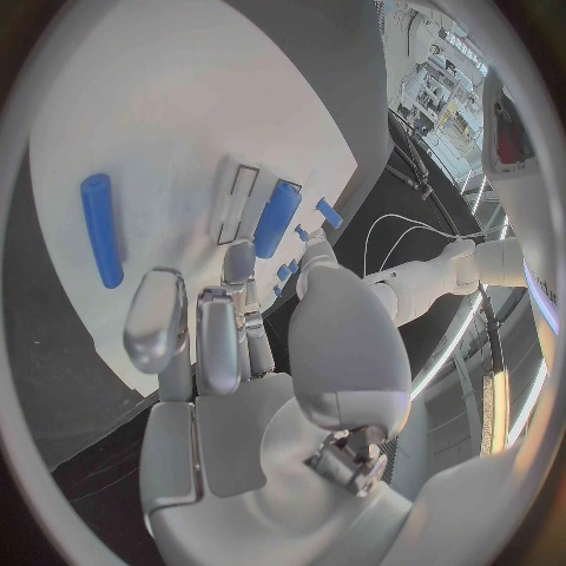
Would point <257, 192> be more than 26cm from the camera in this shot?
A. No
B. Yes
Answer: A. No
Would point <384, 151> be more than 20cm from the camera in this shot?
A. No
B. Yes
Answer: B. Yes
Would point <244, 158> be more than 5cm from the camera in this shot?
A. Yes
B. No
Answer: A. Yes
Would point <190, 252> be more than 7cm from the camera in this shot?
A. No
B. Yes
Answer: B. Yes
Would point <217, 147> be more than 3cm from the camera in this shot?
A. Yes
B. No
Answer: A. Yes
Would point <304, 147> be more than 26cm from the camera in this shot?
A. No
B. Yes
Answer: A. No
